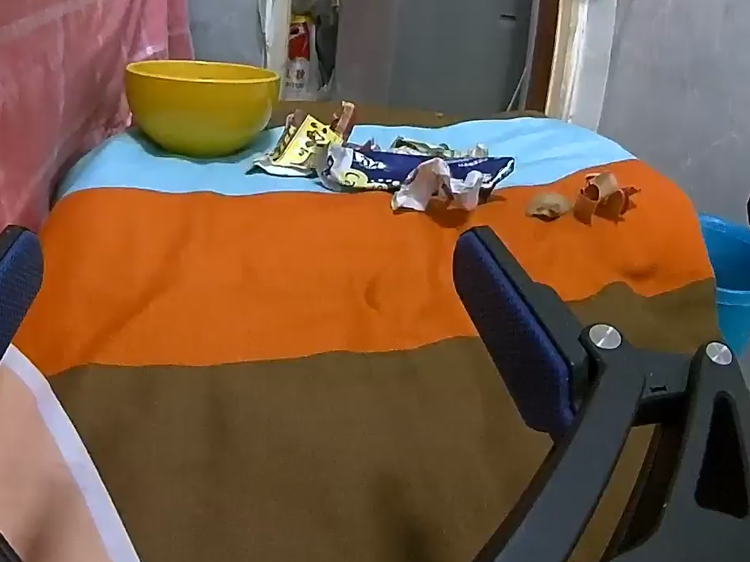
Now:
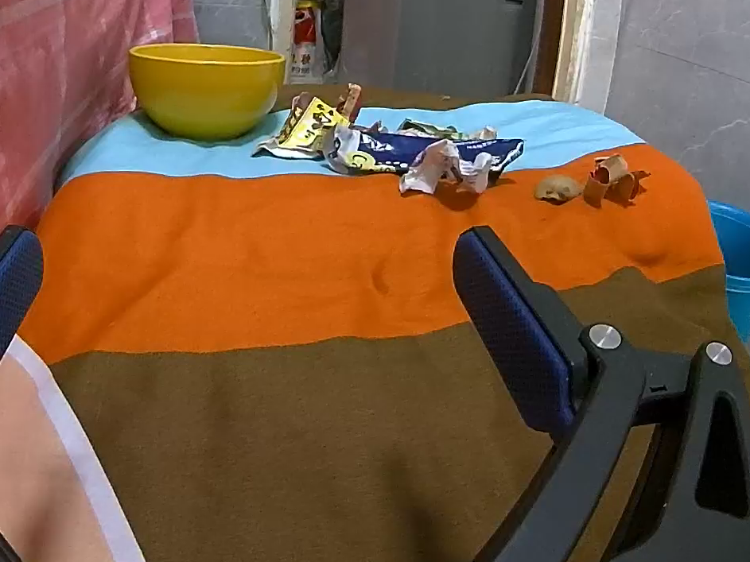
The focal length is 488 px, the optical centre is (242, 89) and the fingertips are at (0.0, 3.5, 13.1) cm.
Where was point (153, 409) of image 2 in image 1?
[150, 422]
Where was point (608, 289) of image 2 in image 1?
[597, 304]
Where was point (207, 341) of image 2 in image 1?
[204, 355]
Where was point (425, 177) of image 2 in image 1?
[417, 195]
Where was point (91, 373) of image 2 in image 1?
[90, 386]
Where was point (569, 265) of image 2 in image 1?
[558, 280]
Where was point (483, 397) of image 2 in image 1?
[471, 413]
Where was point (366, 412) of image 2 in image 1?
[358, 426]
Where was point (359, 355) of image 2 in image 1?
[351, 369]
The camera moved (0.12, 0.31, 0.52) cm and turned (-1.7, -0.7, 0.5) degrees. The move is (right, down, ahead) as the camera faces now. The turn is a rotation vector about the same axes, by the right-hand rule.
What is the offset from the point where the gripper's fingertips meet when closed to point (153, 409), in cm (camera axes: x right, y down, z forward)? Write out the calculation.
Match in image 1: (150, 422)
Lens distortion: too large to triangulate
Estimated depth ≈ 15.0 cm
Right of the camera ≈ -3.3 cm
Down from the camera ≈ 11.8 cm
From the fingertips = (right, down, depth) - fingertips = (-3.3, 11.8, 15.0) - (0.0, 3.5, 13.1) = (-3.3, 8.3, 1.9) cm
If I closed now, would that point be between the fingertips? no
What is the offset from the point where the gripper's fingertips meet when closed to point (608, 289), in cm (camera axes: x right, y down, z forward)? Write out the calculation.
Match in image 1: (597, 304)
Lens distortion: too large to triangulate
Estimated depth ≈ 18.5 cm
Right of the camera ≈ 19.0 cm
Down from the camera ≈ 10.4 cm
From the fingertips = (right, down, depth) - fingertips = (19.0, 10.4, 18.5) - (0.0, 3.5, 13.1) = (19.0, 6.9, 5.4) cm
If I closed now, would that point be between the fingertips? no
